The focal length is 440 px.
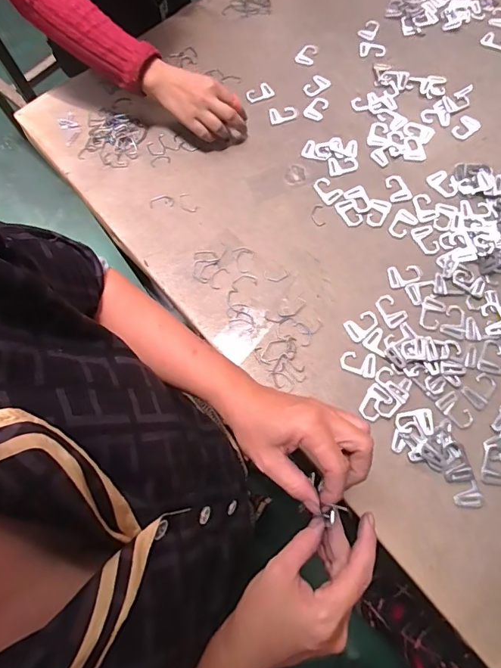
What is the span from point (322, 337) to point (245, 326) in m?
0.100

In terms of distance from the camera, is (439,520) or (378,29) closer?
(439,520)

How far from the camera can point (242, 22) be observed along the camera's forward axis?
0.732 meters

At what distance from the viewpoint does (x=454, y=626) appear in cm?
47.8

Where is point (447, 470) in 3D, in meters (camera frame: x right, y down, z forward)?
(0.222, 0.149, 0.512)

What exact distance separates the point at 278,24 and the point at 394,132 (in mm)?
307

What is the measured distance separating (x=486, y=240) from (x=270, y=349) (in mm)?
328

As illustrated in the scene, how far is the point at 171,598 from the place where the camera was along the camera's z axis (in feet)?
0.943

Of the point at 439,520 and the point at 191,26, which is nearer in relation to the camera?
the point at 439,520

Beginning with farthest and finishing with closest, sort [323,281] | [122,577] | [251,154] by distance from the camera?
[251,154]
[323,281]
[122,577]

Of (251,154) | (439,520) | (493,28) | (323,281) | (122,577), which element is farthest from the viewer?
(493,28)

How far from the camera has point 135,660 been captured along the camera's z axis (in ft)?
0.842

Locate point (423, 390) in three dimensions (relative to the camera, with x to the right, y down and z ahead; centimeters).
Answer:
(20.7, 6.4, 53.6)

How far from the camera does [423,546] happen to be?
493 millimetres

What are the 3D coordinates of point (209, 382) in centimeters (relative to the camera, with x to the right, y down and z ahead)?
(-3.7, 4.0, 39.5)

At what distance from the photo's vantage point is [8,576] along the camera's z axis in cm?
22.9

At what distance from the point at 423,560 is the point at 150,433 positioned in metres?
0.345

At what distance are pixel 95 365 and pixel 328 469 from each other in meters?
0.195

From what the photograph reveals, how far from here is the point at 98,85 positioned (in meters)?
0.685

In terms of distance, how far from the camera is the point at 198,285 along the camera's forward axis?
0.585 m

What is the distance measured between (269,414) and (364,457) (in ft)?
0.272

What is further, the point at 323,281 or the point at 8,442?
the point at 323,281

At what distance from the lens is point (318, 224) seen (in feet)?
1.990
